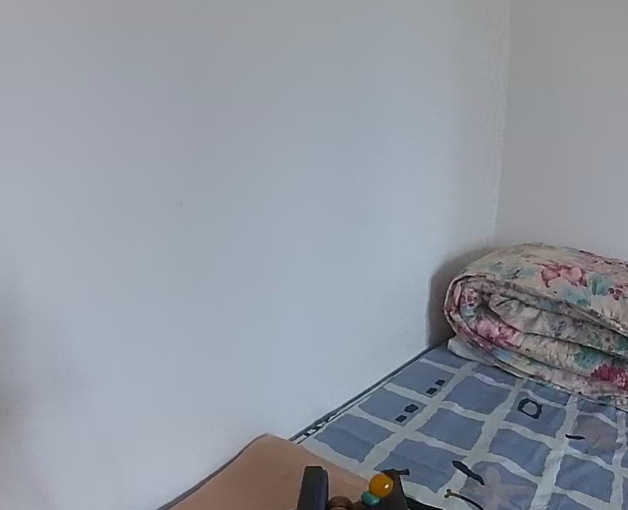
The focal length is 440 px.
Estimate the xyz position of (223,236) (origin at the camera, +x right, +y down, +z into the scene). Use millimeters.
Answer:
(-122, -28, 592)

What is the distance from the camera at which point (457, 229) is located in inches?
48.20

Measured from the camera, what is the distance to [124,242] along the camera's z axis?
475 mm

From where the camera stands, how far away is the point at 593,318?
0.897m

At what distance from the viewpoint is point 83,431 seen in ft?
1.481

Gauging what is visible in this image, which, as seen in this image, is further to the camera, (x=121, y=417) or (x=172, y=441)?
(x=172, y=441)

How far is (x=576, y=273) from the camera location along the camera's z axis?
95.7 cm

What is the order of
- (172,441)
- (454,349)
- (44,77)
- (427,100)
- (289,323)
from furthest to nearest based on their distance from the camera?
(454,349) > (427,100) > (289,323) > (172,441) > (44,77)

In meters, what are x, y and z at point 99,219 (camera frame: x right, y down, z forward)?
(-0.234, -0.050, 0.445)

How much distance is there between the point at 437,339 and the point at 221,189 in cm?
89.8

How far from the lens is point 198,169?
54.1 cm

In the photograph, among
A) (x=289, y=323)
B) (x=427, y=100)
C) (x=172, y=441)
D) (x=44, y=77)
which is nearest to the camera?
(x=44, y=77)

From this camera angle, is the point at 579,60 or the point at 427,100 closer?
the point at 427,100

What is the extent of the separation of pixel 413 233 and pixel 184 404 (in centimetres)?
65.5

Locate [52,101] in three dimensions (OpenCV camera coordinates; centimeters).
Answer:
(-26.2, -17.4, 37.4)

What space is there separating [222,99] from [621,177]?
1.308 m

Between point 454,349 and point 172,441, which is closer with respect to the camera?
point 172,441

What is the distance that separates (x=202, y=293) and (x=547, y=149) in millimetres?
1304

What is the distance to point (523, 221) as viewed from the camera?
143.8 centimetres

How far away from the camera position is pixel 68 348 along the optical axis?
17.05 inches

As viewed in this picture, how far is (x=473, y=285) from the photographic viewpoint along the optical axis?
1.074 meters

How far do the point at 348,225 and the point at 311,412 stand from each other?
14.46 inches

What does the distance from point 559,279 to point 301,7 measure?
83.2 centimetres
